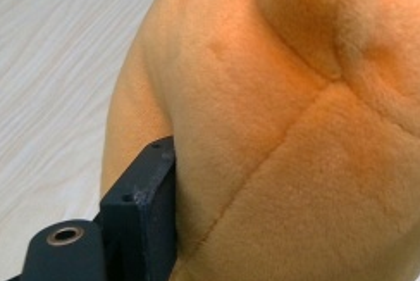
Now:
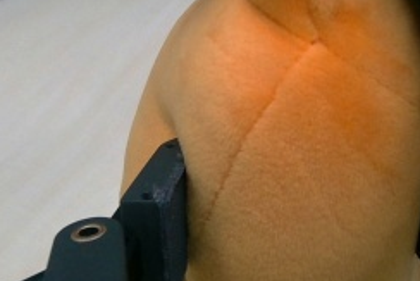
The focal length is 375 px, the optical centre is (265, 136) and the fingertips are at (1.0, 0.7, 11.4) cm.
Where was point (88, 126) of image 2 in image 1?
[43, 85]
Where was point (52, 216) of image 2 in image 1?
[2, 184]
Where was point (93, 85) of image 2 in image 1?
[47, 44]
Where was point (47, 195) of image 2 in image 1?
out of view
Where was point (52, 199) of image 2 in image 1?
[1, 166]
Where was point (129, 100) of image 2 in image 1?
[89, 54]
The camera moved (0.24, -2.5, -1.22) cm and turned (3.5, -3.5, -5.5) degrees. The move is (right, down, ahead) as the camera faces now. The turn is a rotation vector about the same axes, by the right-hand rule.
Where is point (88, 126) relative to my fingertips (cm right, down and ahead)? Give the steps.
Same point in image 1: (43, 85)
Lens distortion: small
Corrected for the turn = (43, 85) rotated by (-3.5, 3.5, 5.5) degrees = (79, 90)
Disparity in y = 90 - 126 = -36 px
Pixels from centre = 90 - 136 = -46 px
Depth = (focal length * move down - pixels from centre * move ahead) / disparity = (375 * (-2.5) - (-46) * (-1.22)) / (-36) = (-937.5 - 56.12) / (-36) = -993.62 / (-36) = 27.6 cm
Right of the camera = (x - centre x) * depth / focal length = (88 - 265) * 27.6 / 375 = -13.0 cm
Down from the camera = (y - centre y) * depth / focal length = (126 - 136) * 27.6 / 375 = -0.7 cm
Offset = (right, down, depth) - fingertips = (-13.0, -0.7, 27.6) - (1.0, 0.7, 11.4) = (-14.0, -1.4, 16.2) cm
Between the fingers? no
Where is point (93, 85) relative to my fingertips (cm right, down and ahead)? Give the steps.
Same point in image 1: (47, 44)
Lens distortion: small
Corrected for the turn = (47, 44) rotated by (-3.5, 3.5, 5.5) degrees = (88, 52)
Disparity in y = 52 - 85 = -33 px
Pixels from centre = 52 - 136 = -84 px
Depth = (focal length * move down - pixels from centre * move ahead) / disparity = (375 * (-2.5) - (-84) * (-1.22)) / (-33) = (-937.5 - 102.48) / (-33) = -1039.98 / (-33) = 31.5 cm
Right of the camera = (x - centre x) * depth / focal length = (93 - 265) * 31.5 / 375 = -14.4 cm
Down from the camera = (y - centre y) * depth / focal length = (85 - 136) * 31.5 / 375 = -4.3 cm
Offset = (right, down, depth) - fingertips = (-14.4, -4.3, 31.5) - (1.0, 0.7, 11.4) = (-15.4, -5.0, 20.1) cm
Between the fingers? no
